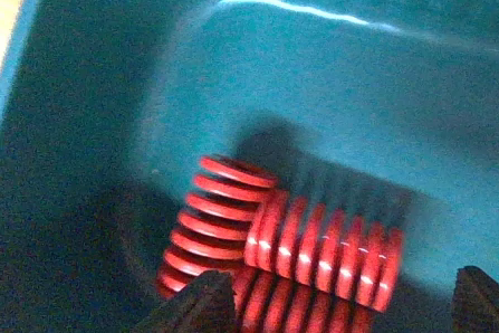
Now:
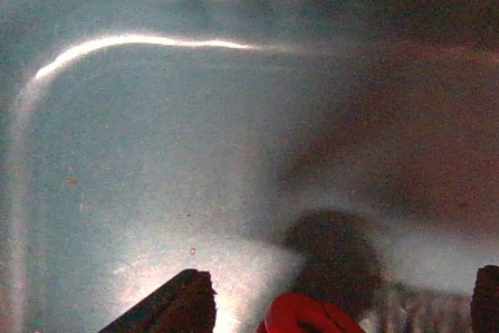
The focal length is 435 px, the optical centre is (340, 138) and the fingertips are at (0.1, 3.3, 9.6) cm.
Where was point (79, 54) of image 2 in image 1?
[230, 3]
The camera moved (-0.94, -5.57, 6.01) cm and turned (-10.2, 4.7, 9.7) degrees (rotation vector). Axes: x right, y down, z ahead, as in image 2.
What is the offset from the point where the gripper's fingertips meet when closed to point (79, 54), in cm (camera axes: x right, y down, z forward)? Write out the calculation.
In image 1: (230, 3)
Lens distortion: small
With the camera's turn undone = (230, 3) rotated by (10.2, -4.7, -9.7) degrees = (151, -66)
Disparity in y = -66 - 54 = -120 px
Pixels from centre = -66 - 138 = -204 px
Depth = (focal length * move down - pixels from centre * move ahead) / disparity = (435 * (-5.57) - (-204) * 6.01) / (-120) = (-2422.95 - (-1226.04)) / (-120) = -1196.91 / (-120) = 10.0 cm
Right of the camera = (x - centre x) * depth / focal length = (79 - 340) * 10.0 / 435 = -6.0 cm
Down from the camera = (y - centre y) * depth / focal length = (54 - 138) * 10.0 / 435 = -1.9 cm
Offset = (right, down, depth) - fingertips = (-6.0, -1.9, 10.0) - (0.1, 3.3, 9.6) = (-6.1, -5.2, 0.4) cm
Between the fingers? no
